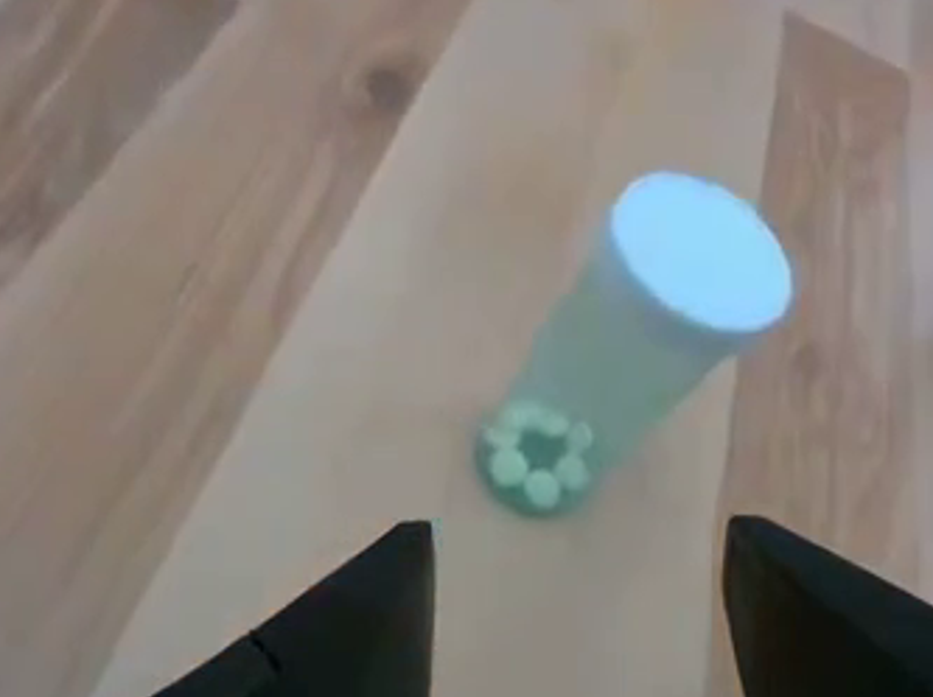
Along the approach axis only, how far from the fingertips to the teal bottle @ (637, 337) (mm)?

15 millimetres

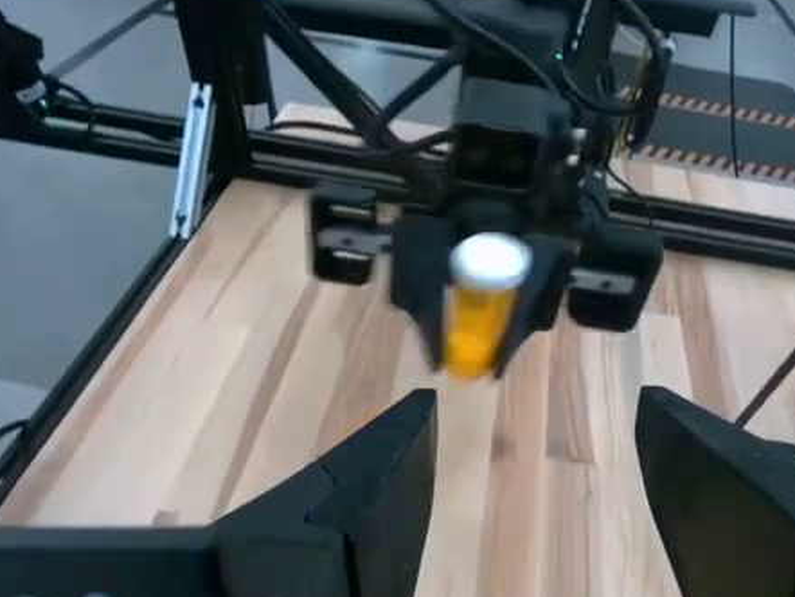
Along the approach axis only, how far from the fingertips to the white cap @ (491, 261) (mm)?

119 millimetres

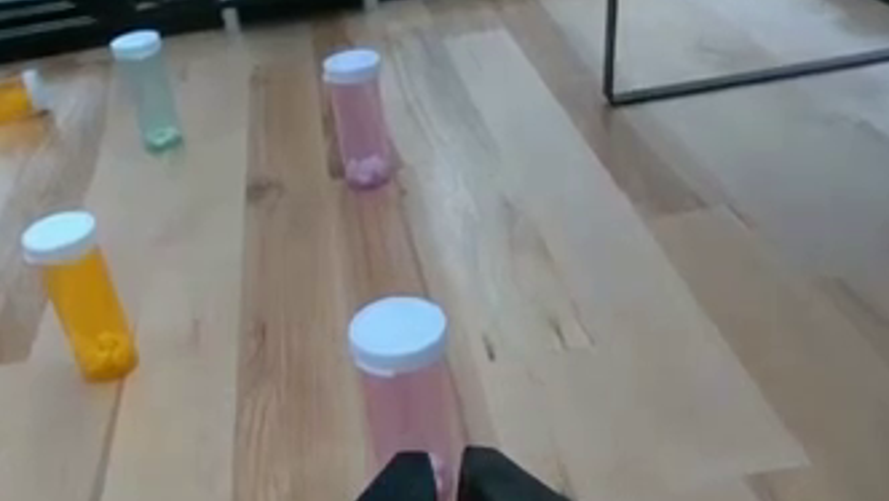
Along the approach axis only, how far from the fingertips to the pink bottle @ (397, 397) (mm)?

116 millimetres

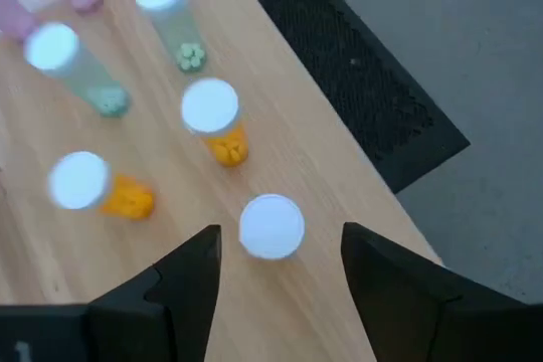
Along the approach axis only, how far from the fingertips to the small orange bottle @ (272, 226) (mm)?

21 millimetres

